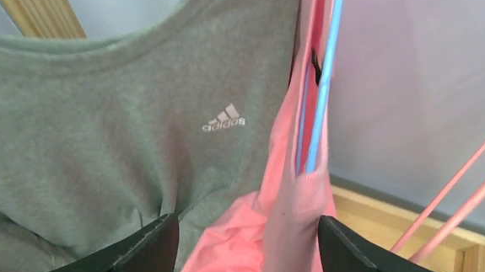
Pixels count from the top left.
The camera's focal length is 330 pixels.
On which side, left or right, of the fingers is the t-shirt at (x=111, y=134)? Tell me briefly.
Left, as far as I can tell.
From the fingertips, how far forward (along the gripper axis) is the t-shirt at (x=111, y=134)? A rough figure will do. Answer in a sentence.
That'd be 15cm.
